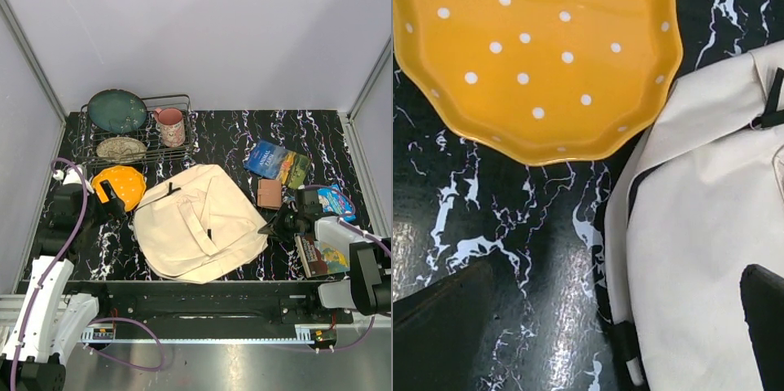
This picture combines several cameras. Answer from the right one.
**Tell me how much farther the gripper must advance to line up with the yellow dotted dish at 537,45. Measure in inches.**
The yellow dotted dish at 537,45: 8.0 inches.

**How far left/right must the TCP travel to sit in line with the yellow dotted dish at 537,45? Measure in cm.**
Should be 5.8 centimetres left.

